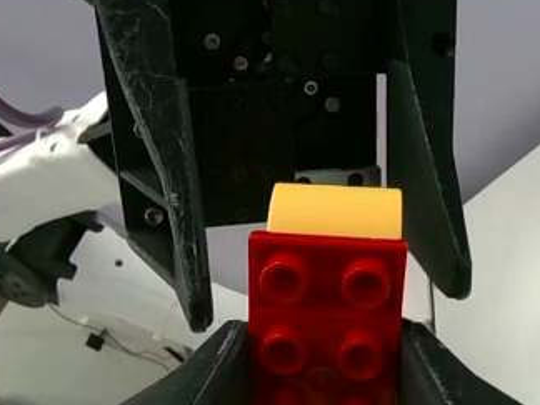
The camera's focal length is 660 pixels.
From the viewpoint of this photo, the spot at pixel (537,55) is 67.1 cm away.
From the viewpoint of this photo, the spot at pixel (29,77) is 75.9 cm away.
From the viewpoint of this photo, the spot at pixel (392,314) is 12.9 cm away.
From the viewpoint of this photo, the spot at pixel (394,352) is 13.1 cm away.
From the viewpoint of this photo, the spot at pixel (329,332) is 13.1 cm away.
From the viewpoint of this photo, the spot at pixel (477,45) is 67.7 cm away.
